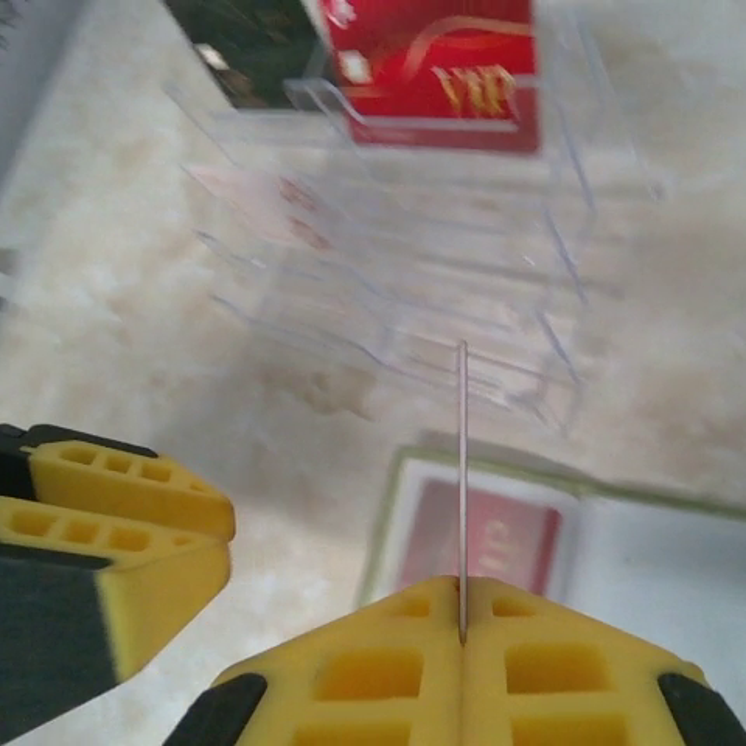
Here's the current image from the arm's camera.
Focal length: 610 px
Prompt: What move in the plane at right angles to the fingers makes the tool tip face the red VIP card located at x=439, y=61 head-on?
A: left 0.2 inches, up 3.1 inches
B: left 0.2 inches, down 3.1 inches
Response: A

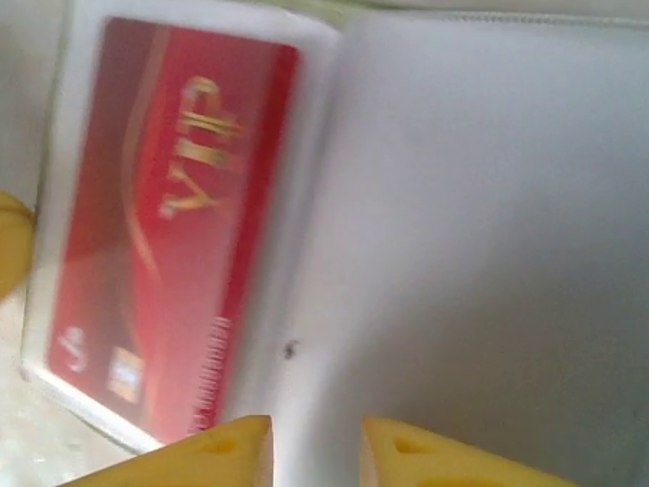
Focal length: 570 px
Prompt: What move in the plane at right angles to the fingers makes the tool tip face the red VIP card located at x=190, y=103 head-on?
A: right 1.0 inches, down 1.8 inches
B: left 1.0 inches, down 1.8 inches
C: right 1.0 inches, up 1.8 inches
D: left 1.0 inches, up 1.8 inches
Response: D

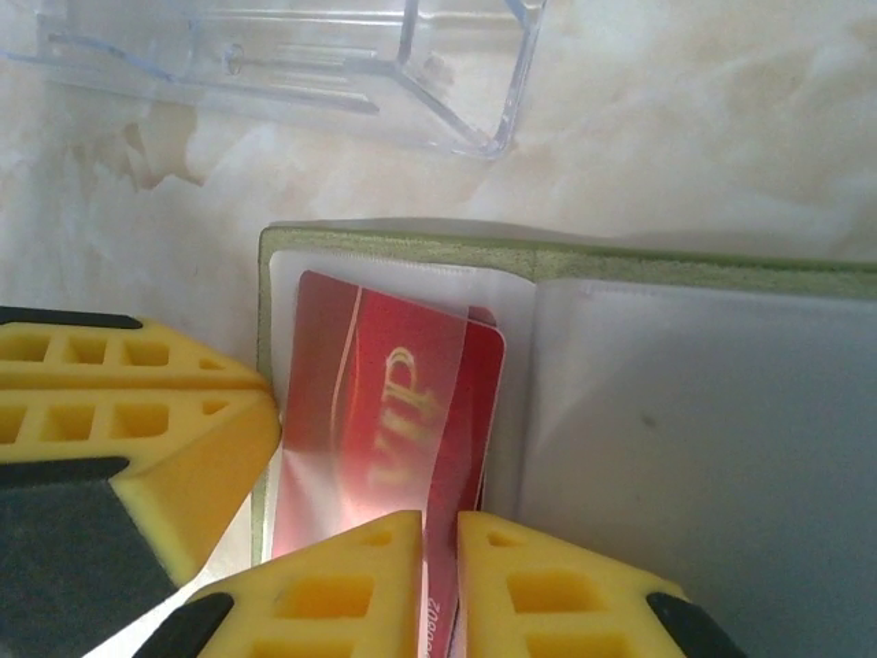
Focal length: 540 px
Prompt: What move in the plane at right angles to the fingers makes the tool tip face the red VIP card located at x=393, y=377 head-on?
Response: left 0.4 inches, up 0.8 inches

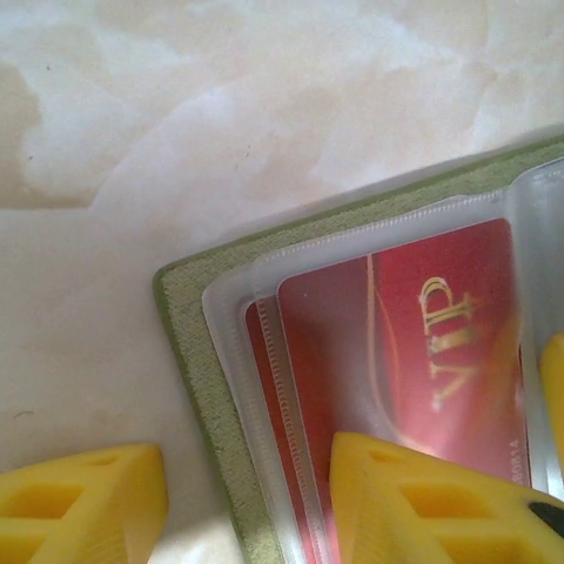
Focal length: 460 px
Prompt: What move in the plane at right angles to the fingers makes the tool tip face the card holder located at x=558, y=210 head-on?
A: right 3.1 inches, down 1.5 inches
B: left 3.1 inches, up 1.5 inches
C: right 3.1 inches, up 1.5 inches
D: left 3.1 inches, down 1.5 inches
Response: C

